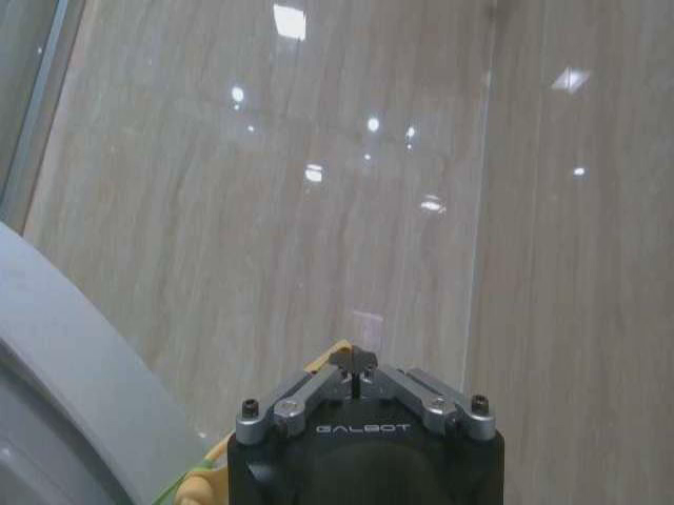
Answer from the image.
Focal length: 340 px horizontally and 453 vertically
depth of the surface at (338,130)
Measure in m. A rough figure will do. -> 0.81 meters.
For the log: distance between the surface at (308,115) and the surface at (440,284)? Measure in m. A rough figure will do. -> 0.44 meters.
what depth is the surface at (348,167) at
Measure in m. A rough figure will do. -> 0.80 meters.
